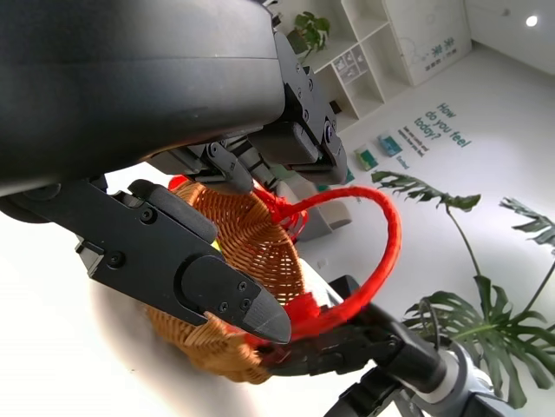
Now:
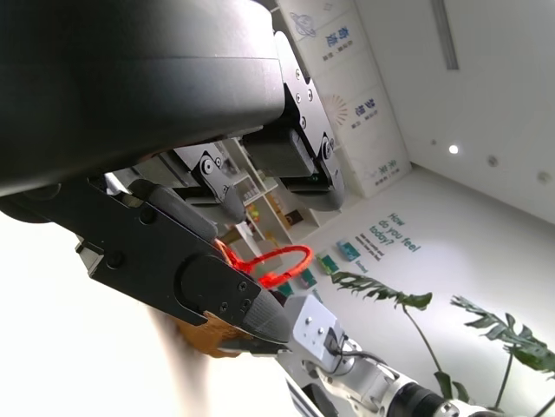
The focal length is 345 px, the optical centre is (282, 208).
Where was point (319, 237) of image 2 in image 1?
[359, 131]
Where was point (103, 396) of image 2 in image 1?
[128, 379]
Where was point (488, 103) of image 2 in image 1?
out of view
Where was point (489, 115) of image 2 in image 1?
out of view
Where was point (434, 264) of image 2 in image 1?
[484, 161]
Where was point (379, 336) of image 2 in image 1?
[416, 233]
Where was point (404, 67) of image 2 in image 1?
out of view
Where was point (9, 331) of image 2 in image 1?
out of view
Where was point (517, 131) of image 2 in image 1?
out of view
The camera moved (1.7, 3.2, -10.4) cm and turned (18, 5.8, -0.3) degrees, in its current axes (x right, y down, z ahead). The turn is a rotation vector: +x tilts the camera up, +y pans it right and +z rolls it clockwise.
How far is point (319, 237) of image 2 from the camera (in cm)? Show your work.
In image 1: (359, 131)
Lens distortion: small
Without the rotation = (359, 131) rotated by (-18, -5.8, 0.3) degrees = (322, 241)
Disparity in y = 241 - 237 = 4 px, too small to triangulate
Depth by eye ~ 424.4 cm
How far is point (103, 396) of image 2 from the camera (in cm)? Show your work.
In image 1: (128, 379)
Lens distortion: small
Without the rotation = (128, 379) rotated by (-18, -5.8, 0.3) degrees = (34, 563)
Disparity in y = 563 - 396 = 167 px
Pixels from centre = 563 - 208 = 355 px
Depth = (focal length * move down - pixels from centre * move ahead) / disparity = (345 * 3.2 - 355 * (-10.4)) / 167 = (1104 - (-3692)) / 167 = 4796 / 167 = 28.7 cm
